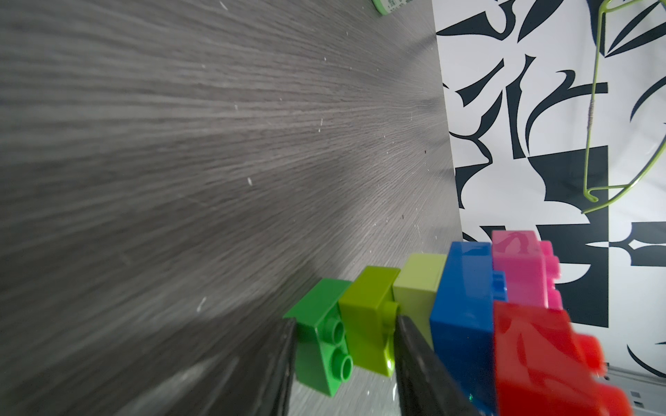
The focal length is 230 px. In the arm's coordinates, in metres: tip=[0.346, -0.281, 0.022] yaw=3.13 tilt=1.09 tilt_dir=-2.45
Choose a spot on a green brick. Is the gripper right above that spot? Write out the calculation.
Green brick: at (321, 342)
Spot straight below the gripper: (337, 332)
Gap right in the image ≈ -0.018 m
Gap up in the image ≈ 0.004 m
Image right, in the arm's axes = (cos(yaw), sin(yaw)) = (cos(3.13), sin(3.13)) = (-1.000, 0.012)
Image up, in the arm's axes = (-sin(yaw), cos(yaw)) = (-0.012, -1.000)
Move = gap right * image right + gap up * image up = -0.018 * (-1.000, 0.012) + 0.004 * (-0.012, -1.000) = (0.018, -0.004) m
Goal = tip + move = (0.346, -0.281) + (0.018, -0.004) = (0.364, -0.285) m
Distance to move = sqrt(0.018^2 + (-0.004)^2) = 0.018 m
Lined up (within 0.02 m)? 0.018 < 0.02, so yes
